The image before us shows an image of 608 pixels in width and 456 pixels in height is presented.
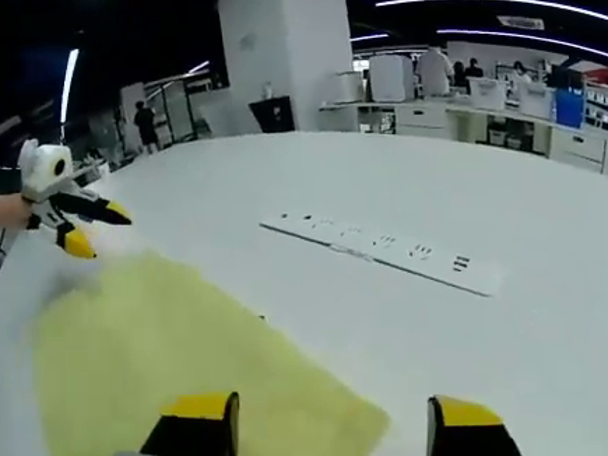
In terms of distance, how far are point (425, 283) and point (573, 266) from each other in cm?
18.0

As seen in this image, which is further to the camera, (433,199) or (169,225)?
(169,225)

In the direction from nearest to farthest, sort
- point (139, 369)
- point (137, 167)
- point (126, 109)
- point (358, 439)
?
point (358, 439) → point (139, 369) → point (137, 167) → point (126, 109)

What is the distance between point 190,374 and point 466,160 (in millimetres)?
642

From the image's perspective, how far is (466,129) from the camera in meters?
2.245

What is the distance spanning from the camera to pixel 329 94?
2.440m

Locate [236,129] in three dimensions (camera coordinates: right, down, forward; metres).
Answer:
(-0.762, -1.116, 3.129)

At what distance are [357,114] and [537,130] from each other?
274.0 centimetres

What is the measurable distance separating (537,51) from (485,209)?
6.533 m

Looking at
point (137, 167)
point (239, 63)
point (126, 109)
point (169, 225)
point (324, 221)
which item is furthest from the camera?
point (126, 109)

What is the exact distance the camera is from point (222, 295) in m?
0.257

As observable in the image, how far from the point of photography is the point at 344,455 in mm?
120

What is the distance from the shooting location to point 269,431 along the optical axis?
0.445 feet

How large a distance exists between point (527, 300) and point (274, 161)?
64.3 centimetres

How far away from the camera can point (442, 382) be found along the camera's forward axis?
151mm

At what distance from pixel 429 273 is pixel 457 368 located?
10.7cm

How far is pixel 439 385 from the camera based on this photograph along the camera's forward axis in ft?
0.489

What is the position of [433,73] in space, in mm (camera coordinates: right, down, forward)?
(1600, -2030, 3132)

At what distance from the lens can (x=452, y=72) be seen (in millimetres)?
3239

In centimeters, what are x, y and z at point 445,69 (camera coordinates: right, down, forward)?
(174.6, -210.1, 307.5)

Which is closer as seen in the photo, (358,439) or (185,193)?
(358,439)

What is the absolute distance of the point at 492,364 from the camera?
15.1 centimetres

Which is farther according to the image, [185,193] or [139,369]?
[185,193]
